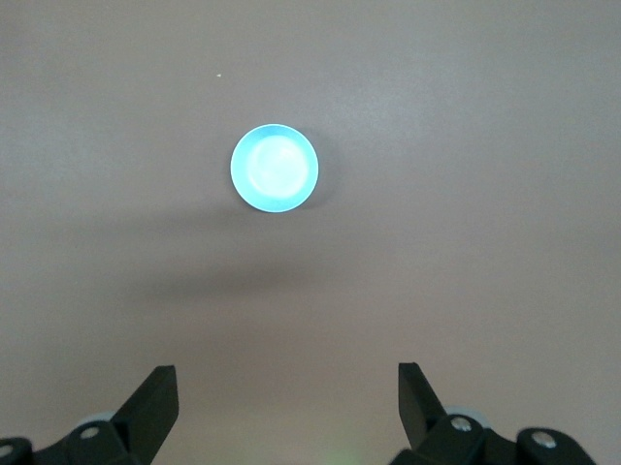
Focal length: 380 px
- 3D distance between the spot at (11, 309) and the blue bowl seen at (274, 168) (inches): 19.0
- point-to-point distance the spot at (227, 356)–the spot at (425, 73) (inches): 20.9
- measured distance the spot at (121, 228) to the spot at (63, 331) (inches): 8.0
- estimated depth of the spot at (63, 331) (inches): 23.8
